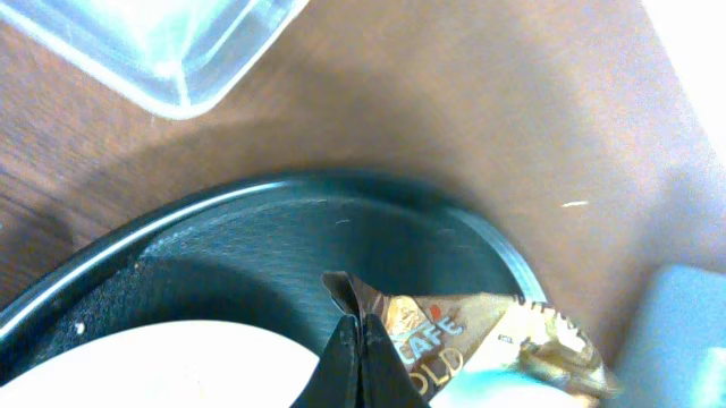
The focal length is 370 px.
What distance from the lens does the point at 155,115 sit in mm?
160

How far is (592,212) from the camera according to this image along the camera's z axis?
30.6 centimetres

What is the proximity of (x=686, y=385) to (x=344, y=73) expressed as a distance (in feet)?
1.239

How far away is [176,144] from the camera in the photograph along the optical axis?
165 millimetres

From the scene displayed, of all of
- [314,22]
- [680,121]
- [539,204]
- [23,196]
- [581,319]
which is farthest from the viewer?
[680,121]

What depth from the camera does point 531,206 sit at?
0.892ft

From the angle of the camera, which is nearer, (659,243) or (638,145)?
(638,145)

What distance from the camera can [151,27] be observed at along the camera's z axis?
0.150 metres

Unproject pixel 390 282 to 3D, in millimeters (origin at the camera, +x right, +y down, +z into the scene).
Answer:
(16, 46, 218)

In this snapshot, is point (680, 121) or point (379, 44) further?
point (680, 121)

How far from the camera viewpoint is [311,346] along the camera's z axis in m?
0.198

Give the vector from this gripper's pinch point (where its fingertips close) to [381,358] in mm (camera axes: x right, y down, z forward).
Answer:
(4, -5, -26)

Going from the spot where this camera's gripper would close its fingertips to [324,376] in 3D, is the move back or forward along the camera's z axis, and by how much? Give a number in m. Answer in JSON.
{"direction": "back", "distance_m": 0.032}

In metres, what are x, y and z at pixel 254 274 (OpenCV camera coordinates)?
(-0.054, 0.035, 0.182)

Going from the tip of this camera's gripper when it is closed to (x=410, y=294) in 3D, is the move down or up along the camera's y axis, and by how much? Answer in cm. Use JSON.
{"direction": "down", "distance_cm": 2.1}

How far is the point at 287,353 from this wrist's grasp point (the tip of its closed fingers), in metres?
0.101

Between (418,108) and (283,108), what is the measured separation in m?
0.082

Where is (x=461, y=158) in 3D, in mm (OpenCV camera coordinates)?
(63, -30, 238)

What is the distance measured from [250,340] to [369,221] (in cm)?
8.6

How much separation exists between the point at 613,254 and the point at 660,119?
0.137m

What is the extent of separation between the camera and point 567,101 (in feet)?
0.919

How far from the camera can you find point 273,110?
0.183 meters

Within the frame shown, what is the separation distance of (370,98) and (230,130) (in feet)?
0.256

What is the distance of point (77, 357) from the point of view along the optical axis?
13.7 centimetres

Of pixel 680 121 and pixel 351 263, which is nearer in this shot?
pixel 351 263

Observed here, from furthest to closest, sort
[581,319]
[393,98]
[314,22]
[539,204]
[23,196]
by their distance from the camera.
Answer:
1. [581,319]
2. [539,204]
3. [393,98]
4. [314,22]
5. [23,196]

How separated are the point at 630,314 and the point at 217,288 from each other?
1.216 ft
